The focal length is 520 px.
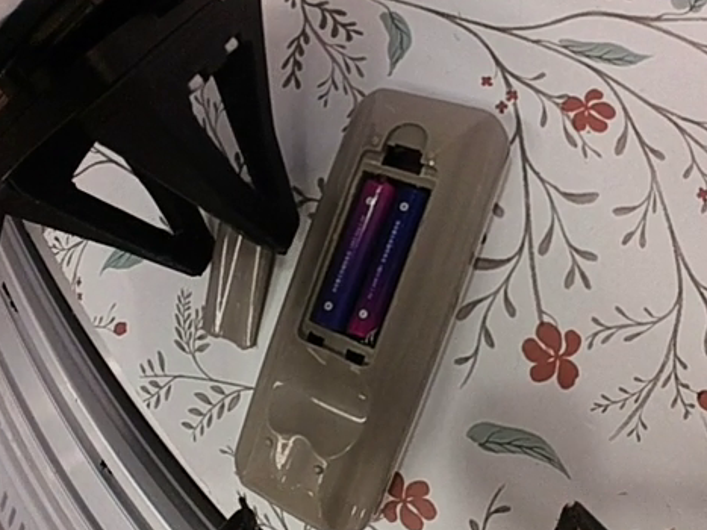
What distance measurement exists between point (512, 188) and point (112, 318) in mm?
169

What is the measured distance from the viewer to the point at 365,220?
0.14 m

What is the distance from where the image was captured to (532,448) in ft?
0.44

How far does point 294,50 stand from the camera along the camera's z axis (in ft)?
0.61

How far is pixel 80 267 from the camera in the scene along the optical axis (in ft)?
0.72

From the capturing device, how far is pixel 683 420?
0.12m

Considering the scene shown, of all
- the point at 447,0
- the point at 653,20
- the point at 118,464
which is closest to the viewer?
the point at 653,20

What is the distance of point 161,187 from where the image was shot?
0.556 ft

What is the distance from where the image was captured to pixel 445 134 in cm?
13.5

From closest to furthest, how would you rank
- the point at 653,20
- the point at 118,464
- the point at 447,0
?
the point at 653,20 < the point at 447,0 < the point at 118,464

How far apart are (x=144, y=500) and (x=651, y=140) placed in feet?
0.75

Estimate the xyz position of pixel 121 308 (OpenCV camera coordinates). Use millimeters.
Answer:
(-99, 18, 205)

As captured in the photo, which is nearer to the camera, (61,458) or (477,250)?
(477,250)

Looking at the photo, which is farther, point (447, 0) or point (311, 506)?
point (447, 0)

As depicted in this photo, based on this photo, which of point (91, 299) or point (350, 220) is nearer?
point (350, 220)

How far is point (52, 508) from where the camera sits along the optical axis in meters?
0.21

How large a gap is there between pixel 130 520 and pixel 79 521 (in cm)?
4.1

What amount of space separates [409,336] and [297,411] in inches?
1.52

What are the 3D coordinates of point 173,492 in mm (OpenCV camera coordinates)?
(-78, 95, 195)

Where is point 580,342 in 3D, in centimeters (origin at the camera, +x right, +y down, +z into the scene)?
(6.3, 2.2, 13.3)

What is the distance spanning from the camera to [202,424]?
0.593 ft

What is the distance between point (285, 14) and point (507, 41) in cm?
9.1

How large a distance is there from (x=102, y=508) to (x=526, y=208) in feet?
0.71
